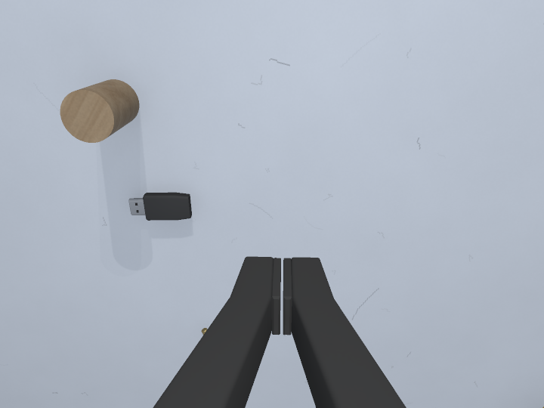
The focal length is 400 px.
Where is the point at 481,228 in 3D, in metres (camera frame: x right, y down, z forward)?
(0.100, 0.012, 0.189)

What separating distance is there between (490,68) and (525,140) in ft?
0.120

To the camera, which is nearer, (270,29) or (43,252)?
(270,29)

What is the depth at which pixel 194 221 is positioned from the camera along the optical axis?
18.7 cm

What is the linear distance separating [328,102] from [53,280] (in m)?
0.160

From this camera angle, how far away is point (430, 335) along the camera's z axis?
21.5 centimetres

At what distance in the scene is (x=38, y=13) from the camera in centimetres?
15.0

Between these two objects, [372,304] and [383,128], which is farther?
[372,304]

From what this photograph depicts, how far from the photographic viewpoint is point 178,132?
16.9cm

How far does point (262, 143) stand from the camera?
0.171 m

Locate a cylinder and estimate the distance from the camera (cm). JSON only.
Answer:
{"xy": [99, 109], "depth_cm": 13.7}

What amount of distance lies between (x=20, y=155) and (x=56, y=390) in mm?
143

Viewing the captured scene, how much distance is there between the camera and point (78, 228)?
0.188 m

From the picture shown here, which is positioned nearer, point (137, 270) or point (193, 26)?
point (193, 26)

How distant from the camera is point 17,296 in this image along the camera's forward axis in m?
0.204

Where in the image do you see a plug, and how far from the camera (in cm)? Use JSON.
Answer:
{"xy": [162, 206], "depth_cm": 17.8}

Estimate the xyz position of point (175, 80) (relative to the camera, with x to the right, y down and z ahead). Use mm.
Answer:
(-39, -50, 161)

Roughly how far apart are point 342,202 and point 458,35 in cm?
8.1

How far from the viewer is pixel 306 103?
16.5 cm
